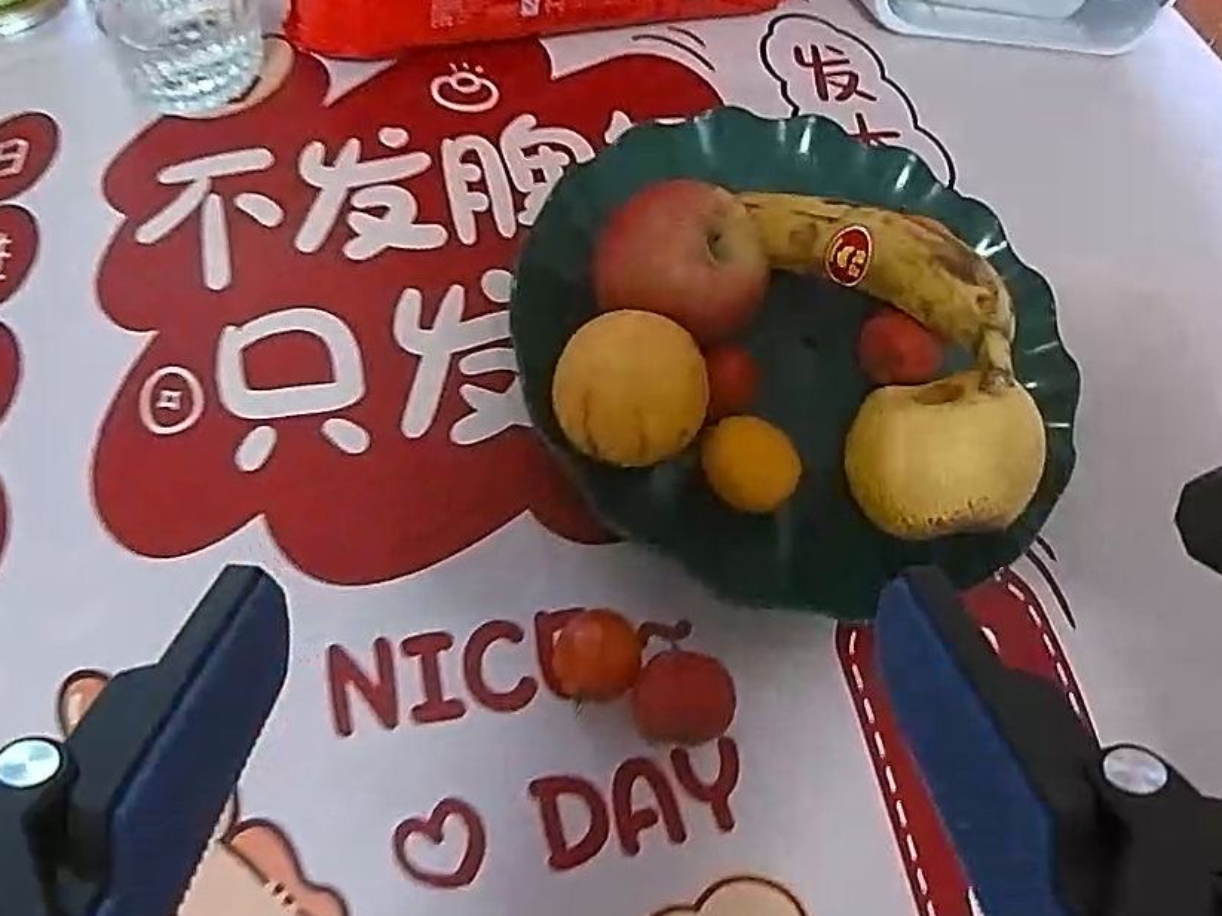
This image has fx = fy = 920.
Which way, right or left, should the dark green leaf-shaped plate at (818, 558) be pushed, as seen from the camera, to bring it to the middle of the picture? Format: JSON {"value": "left"}
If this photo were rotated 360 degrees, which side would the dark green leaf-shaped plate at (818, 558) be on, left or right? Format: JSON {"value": "right"}
